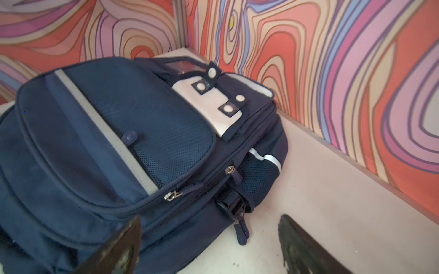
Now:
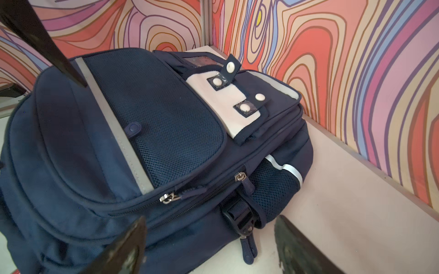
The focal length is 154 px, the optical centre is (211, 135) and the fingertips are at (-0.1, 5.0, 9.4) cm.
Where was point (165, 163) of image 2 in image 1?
[164, 165]
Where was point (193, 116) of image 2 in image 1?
[183, 120]
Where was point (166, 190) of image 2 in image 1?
[169, 189]
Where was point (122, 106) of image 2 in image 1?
[114, 117]
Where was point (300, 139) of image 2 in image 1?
[276, 131]
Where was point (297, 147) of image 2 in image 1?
[275, 139]
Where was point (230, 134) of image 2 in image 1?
[218, 134]
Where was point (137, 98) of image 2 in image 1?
[128, 108]
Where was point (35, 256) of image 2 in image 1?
[46, 269]
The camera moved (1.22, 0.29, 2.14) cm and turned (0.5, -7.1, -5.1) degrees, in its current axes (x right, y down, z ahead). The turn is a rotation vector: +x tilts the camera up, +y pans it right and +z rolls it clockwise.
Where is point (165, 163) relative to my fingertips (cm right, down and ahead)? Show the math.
In image 1: (164, 165)
Lens distortion: small
With the camera's turn undone = (164, 165) rotated by (-0.5, 7.1, 5.1) degrees = (182, 162)
Parallax in x = 182 - 165 = 17 px
Pixels from centre = 182 - 211 = -29 px
Depth = (focal length * move right - pixels from centre * move ahead) / parallax = (154 * 1.22 - (-29) * 2.14) / 17 = (187.88 - (-62.06)) / 17 = 249.94 / 17 = 14.7 cm
Right of the camera ~ -4.4 cm
Down from the camera ~ 2.5 cm
From the fingertips = (right, down, depth) - fingertips = (-4.4, 2.5, 14.7) - (-0.1, 5.0, 9.4) = (-4.3, -2.5, 5.3) cm
If I closed now, would that point be between the fingertips? no
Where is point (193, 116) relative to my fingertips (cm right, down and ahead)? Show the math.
In image 1: (183, 120)
Lens distortion: small
With the camera's turn undone = (183, 120) rotated by (-0.5, 7.1, 5.1) degrees = (204, 120)
Parallax in x = 204 - 193 = 11 px
Pixels from centre = 204 - 211 = -7 px
Depth = (focal length * move right - pixels from centre * move ahead) / parallax = (154 * 1.22 - (-7) * 2.14) / 11 = (187.88 - (-14.98)) / 11 = 202.86 / 11 = 18.4 cm
Right of the camera = (x - centre x) * depth / focal length = (193 - 211) * 18.4 / 154 = -2.2 cm
Down from the camera = (y - centre y) * depth / focal length = (116 - 135) * 18.4 / 154 = -2.3 cm
From the fingertips = (right, down, depth) - fingertips = (-2.2, -2.3, 18.4) - (-0.1, 5.0, 9.4) = (-2.1, -7.3, 9.0) cm
If I closed now, would that point be between the fingertips? no
